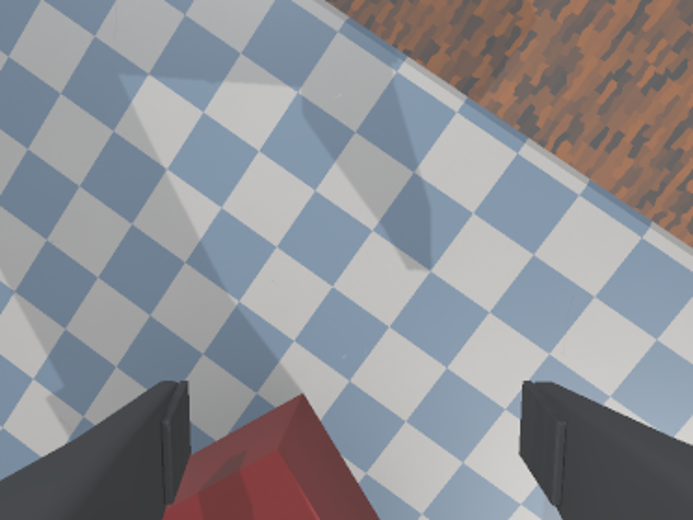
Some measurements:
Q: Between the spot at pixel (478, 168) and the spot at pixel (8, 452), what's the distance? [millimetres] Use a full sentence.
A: Measured in 3D, the distance from the spot at pixel (478, 168) to the spot at pixel (8, 452) is 168 millimeters.
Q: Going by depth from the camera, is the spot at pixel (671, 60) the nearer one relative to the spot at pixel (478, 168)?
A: no
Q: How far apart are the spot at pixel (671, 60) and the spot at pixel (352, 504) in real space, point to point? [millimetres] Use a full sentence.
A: The actual distance between the spot at pixel (671, 60) and the spot at pixel (352, 504) is close to 808 millimeters.
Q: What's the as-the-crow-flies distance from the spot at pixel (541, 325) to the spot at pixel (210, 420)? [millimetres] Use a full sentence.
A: distance from the spot at pixel (541, 325) to the spot at pixel (210, 420) is roughly 99 millimeters
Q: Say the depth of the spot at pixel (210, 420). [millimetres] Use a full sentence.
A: Relative to the camera, the spot at pixel (210, 420) sits at a depth of 204 millimeters.
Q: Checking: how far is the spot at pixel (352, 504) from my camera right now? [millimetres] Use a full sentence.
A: The estimated depth of the spot at pixel (352, 504) from the camera is 187 millimeters.
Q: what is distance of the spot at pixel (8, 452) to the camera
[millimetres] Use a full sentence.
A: The distance from the camera to the spot at pixel (8, 452) is 210 millimeters.
